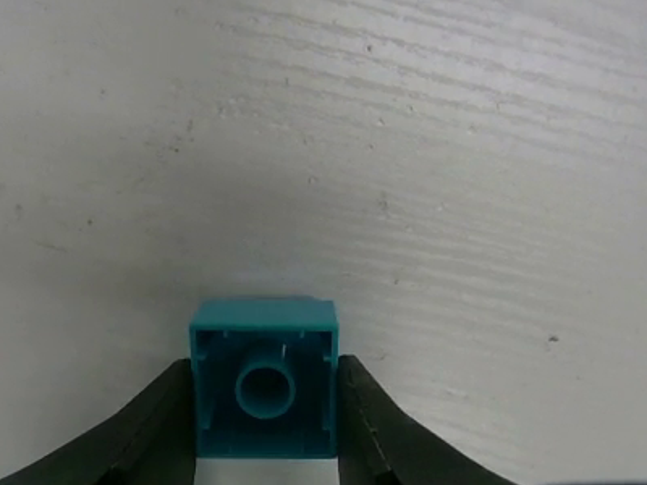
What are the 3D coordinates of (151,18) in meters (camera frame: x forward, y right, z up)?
(0.153, -0.041, 0.053)

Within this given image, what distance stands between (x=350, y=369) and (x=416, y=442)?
40 mm

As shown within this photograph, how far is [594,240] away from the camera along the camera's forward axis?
16.7cm

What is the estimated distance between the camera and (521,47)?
6.26 inches

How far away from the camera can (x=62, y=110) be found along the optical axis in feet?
0.508

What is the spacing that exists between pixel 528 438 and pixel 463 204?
0.068 m

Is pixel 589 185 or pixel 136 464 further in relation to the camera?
pixel 589 185

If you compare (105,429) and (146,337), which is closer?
(105,429)

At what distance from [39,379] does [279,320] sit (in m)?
0.074

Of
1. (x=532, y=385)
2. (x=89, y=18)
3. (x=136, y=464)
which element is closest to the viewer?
(x=136, y=464)

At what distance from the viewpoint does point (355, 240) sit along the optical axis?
164 mm

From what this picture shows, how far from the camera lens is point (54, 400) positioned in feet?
0.544

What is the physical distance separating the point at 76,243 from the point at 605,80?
137 mm

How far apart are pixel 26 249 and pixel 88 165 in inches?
1.07

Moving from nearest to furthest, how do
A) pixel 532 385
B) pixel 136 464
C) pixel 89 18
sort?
pixel 136 464
pixel 89 18
pixel 532 385

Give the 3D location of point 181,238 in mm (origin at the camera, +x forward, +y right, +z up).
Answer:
(161, -36, 1)

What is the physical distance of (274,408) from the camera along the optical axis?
13.0 centimetres

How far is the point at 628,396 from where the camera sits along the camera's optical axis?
0.572 ft

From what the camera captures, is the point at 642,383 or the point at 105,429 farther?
the point at 642,383

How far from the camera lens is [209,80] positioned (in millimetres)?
156

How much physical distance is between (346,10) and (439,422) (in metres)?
0.108

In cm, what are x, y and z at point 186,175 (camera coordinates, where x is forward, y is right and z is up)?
(15.9, -3.4, 1.7)

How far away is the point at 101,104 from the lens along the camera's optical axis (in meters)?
0.155
